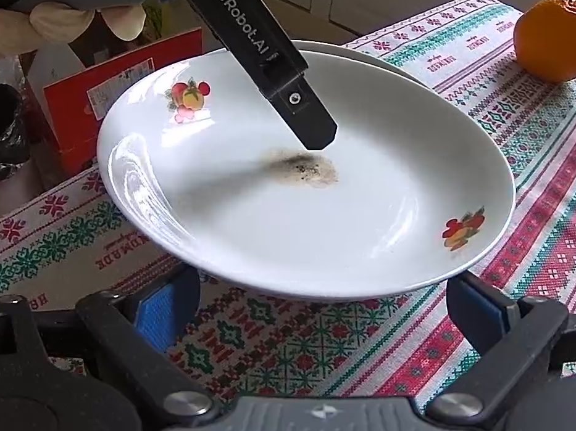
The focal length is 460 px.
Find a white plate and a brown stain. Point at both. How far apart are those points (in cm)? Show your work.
White plate: pixel (210, 174), depth: about 17.7 cm
Brown stain: pixel (293, 168), depth: about 19.0 cm
Offset in the image plane: about 3.2 cm
Depth offset = 19.0 - 17.7 = 1.3 cm
Distance = sqrt(offset in the image plane^2 + depth offset^2) = sqrt(3.2^2 + 1.3^2) = 3.5 cm
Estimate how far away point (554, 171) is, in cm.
29.6
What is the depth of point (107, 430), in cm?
4.8
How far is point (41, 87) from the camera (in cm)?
79.8
